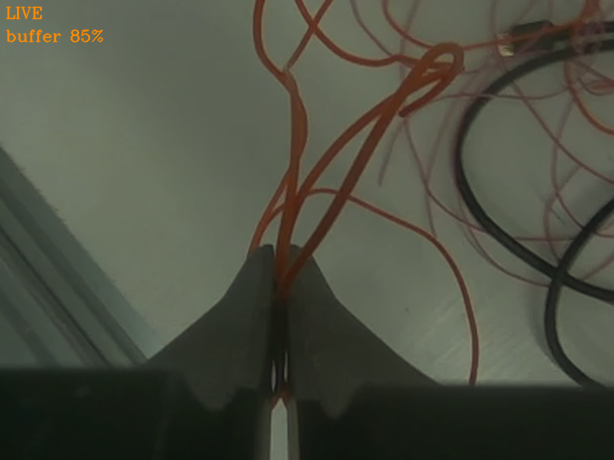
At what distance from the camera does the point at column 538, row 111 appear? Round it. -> 0.31 m.
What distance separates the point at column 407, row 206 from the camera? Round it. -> 0.32 m.
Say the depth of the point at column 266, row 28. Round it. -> 0.33 m.
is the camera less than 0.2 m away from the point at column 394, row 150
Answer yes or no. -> No.
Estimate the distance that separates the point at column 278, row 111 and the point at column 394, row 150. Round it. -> 0.06 m.
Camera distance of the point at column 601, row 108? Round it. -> 0.31 m.
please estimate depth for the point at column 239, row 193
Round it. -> 0.33 m.
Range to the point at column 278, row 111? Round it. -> 0.33 m.
